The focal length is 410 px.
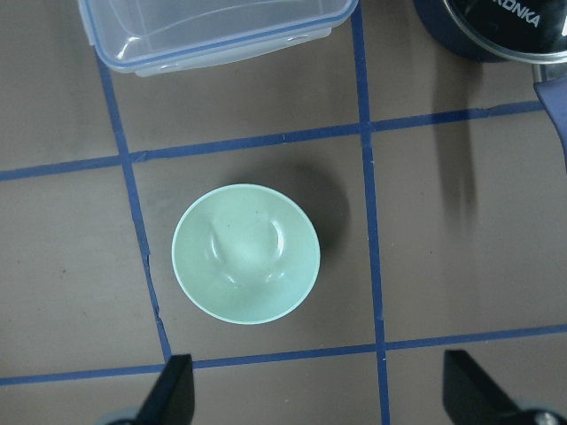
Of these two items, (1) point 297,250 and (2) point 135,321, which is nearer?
(1) point 297,250

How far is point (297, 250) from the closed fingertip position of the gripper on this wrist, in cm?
24.5

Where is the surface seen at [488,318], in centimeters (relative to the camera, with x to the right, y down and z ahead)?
(21.8, 11.4, 44.2)

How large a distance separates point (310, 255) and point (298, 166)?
0.089 metres

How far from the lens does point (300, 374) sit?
18.45 inches

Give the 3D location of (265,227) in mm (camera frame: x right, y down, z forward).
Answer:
(-20, 16, 420)

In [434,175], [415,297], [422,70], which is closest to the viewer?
[422,70]

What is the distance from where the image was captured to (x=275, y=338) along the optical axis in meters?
0.458

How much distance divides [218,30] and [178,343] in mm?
330

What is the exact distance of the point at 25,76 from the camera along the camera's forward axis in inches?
15.42

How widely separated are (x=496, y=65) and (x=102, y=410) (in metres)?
0.566

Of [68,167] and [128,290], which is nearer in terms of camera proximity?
[68,167]

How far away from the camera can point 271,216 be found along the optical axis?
16.34 inches

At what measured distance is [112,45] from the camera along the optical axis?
0.318 m

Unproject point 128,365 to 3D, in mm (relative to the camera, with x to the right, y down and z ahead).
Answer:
(-180, 175, 473)

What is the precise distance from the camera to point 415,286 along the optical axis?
0.436 metres

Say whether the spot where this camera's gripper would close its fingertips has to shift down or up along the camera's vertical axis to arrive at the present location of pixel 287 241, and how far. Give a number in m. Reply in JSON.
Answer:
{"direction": "up", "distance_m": 0.029}

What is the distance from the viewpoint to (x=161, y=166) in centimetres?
41.1

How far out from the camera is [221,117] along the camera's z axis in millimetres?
396

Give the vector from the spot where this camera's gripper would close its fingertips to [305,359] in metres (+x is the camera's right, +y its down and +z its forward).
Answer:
(0.011, 0.108, 0.304)

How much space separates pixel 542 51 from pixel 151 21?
31.4 cm

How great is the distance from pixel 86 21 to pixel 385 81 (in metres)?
0.255

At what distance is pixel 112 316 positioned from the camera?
17.97 inches

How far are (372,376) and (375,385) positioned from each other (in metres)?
0.012

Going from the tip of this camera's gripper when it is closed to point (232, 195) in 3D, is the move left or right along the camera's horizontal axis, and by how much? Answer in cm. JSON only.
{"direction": "left", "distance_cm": 6.3}

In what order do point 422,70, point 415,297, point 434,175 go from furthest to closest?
point 415,297, point 434,175, point 422,70

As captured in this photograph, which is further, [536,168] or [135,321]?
[135,321]
